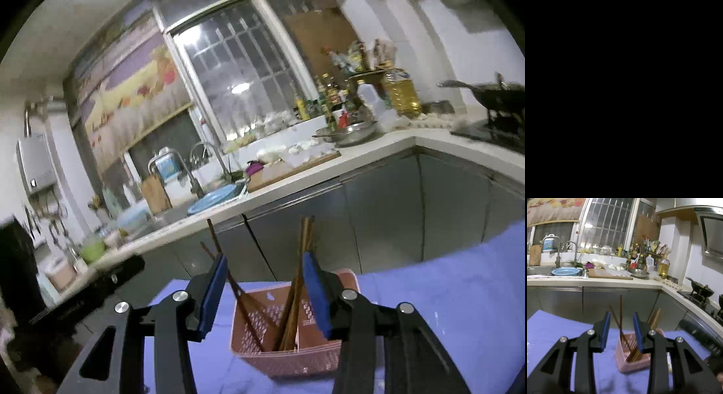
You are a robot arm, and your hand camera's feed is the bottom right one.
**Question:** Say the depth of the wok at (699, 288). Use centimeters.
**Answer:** About 65.4 cm.

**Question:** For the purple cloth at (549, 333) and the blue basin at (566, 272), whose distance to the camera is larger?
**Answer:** The blue basin.

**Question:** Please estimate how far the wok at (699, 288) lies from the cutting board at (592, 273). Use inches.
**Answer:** About 38.6 in.

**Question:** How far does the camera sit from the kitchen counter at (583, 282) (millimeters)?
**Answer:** About 599 mm.

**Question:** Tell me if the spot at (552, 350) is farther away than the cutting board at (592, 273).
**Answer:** No.

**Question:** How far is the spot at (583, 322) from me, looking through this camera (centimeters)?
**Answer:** About 75.0 cm.

